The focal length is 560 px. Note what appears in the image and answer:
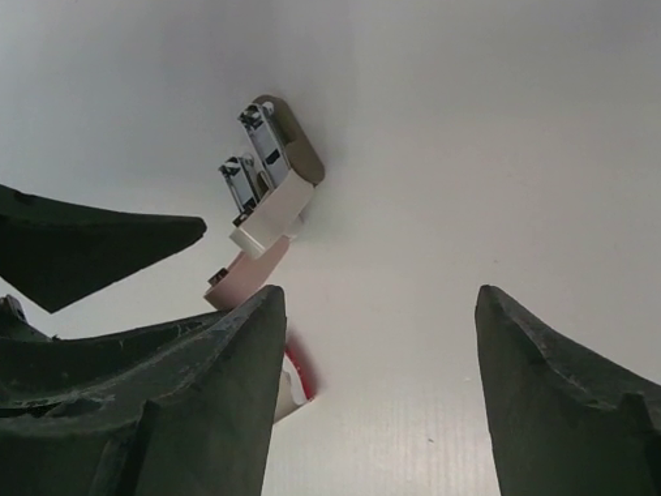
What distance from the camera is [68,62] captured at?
1.403 feet

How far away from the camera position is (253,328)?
0.375 ft

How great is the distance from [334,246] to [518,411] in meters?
0.20

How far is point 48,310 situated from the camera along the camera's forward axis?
10.45 inches

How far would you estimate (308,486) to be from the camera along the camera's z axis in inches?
12.61

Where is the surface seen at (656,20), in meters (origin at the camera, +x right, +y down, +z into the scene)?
(0.129, -0.090, 0.206)

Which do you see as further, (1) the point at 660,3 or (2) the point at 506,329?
(1) the point at 660,3

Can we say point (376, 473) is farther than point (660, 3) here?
Yes

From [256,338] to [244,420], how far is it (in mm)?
16

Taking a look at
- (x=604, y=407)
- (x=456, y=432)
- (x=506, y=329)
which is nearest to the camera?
(x=604, y=407)

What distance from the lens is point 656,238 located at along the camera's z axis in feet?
0.69

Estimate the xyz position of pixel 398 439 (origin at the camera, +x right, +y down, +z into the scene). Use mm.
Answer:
(35, 97, 285)

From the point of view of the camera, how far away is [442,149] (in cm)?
26.2

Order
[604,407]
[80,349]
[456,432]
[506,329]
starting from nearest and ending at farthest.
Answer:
[604,407], [506,329], [80,349], [456,432]

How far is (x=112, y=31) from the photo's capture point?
0.40m

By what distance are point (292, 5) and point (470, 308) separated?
189 millimetres

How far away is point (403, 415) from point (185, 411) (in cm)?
22.2

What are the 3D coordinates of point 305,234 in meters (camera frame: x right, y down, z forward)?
(-0.013, -0.008, 0.311)

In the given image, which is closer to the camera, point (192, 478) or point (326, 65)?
point (192, 478)

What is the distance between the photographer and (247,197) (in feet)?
1.02

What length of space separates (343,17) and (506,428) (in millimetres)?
239

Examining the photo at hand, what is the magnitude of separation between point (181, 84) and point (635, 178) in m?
0.27

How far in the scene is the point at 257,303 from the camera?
128 mm
